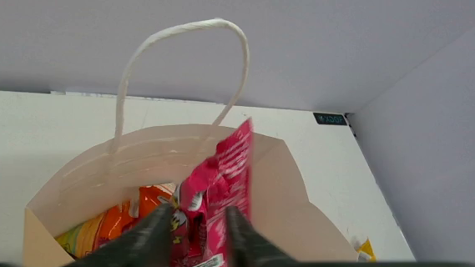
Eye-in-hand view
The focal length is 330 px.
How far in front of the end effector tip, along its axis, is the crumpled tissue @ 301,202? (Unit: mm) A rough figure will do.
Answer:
Not in the image
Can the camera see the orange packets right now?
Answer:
Yep
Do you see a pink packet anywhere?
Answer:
Yep
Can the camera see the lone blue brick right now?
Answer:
Nope
